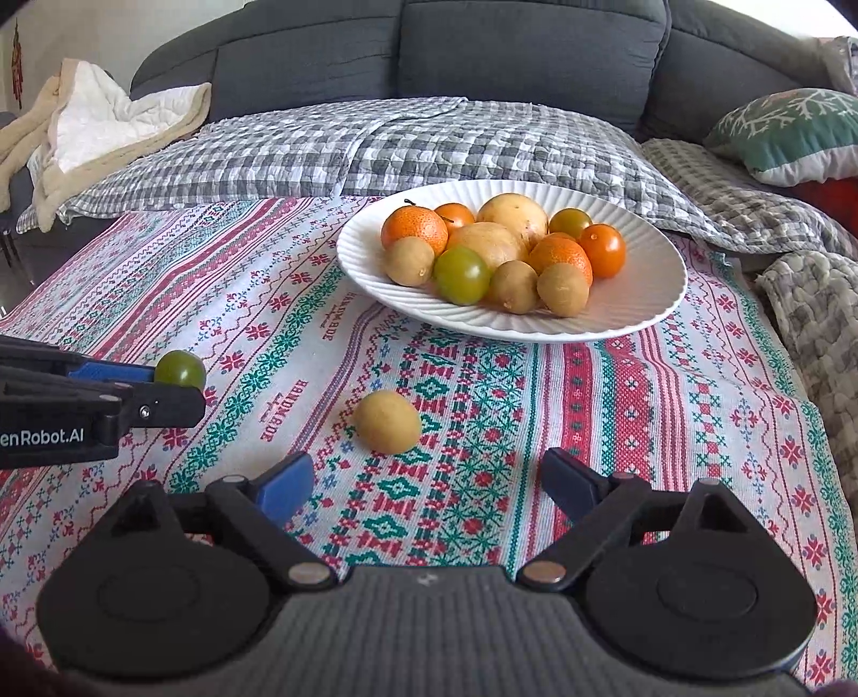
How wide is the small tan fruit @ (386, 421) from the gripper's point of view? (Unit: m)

0.026 metres

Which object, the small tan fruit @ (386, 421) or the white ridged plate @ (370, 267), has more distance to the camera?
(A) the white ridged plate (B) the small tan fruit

(A) the white ridged plate

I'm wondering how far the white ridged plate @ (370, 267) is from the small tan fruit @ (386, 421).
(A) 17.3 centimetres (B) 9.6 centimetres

(B) 9.6 centimetres

